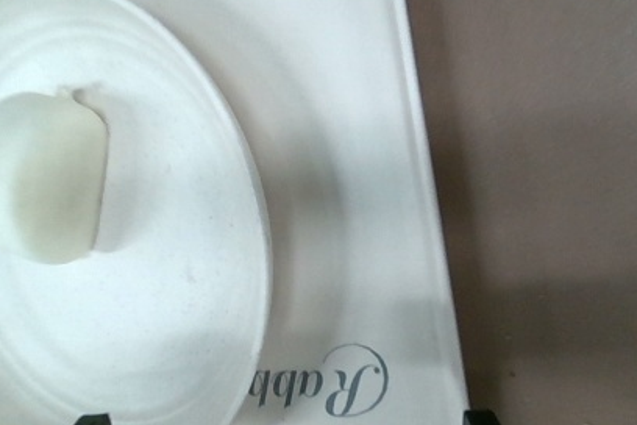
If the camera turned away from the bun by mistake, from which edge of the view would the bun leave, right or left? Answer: left
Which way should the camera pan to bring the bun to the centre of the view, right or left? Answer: left
